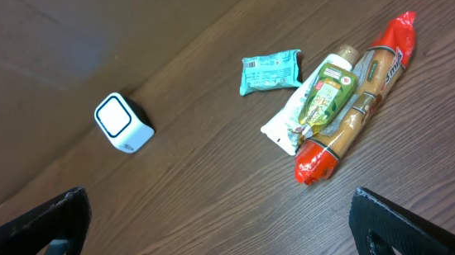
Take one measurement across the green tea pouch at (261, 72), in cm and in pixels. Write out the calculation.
True size ≈ 11.9 cm
Endpoints: (241, 76), (298, 67)
Size in the image = sqrt((298 - 241)^2 + (76 - 67)^2) = 58 px
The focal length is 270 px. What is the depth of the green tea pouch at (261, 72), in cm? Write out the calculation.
Depth = focal length * true size / size in the image = 270 * 11.9 / 58 = 55.4 cm
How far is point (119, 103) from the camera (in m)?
0.624
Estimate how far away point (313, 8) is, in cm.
56.1
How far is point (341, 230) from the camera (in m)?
0.410
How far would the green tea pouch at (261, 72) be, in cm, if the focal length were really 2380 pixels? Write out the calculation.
Depth = focal length * true size / size in the image = 2380 * 11.9 / 58 = 488.3 cm
